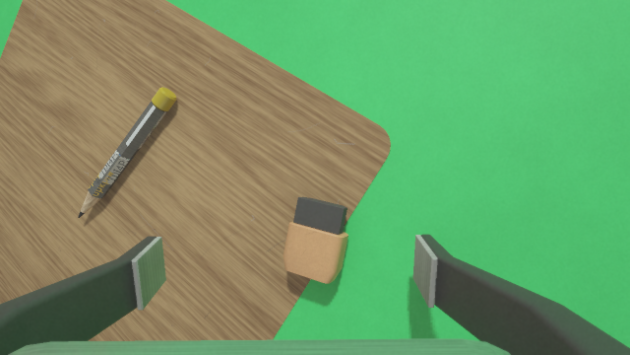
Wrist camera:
[request] From the camera, how far is the surface at (351, 240)?
[reply] around 175 mm
[request] From the camera's point of view, how much farther is the surface at (105, 239) than the surface at (535, 161)?
[reply] around 87 mm
[request] Could you estimate how far the plug at (316, 240) is from the camera?
[reply] around 167 mm
[request] in the picture how much farther away the pencil at (129, 147) is than the surface at (595, 34)
[reply] around 75 mm
[request] is the surface at (202, 233) closer than 500 mm to the camera
[reply] yes
